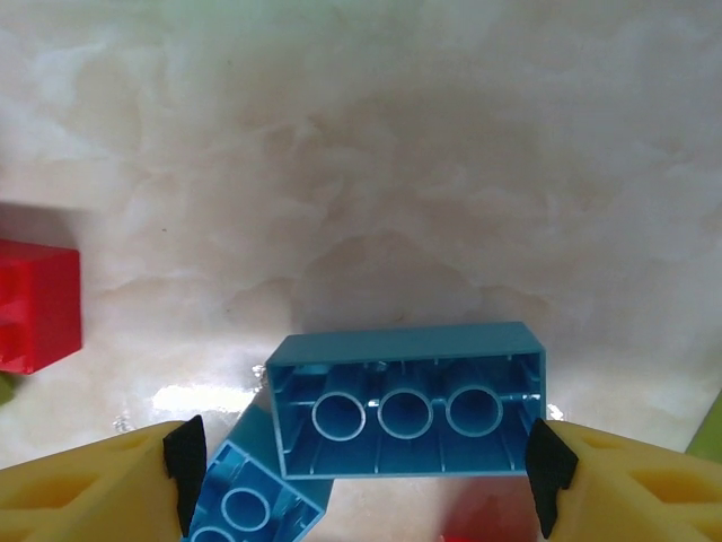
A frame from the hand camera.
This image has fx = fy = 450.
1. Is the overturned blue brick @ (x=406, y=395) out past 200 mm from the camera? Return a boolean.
false
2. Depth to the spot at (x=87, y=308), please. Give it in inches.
about 5.2 in
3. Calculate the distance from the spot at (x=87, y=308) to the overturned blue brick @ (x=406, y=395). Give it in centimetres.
about 9.9 cm
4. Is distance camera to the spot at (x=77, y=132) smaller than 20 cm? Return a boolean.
true
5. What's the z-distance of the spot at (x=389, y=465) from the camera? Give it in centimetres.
about 10.4 cm
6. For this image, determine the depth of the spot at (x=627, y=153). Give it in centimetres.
about 10.8 cm
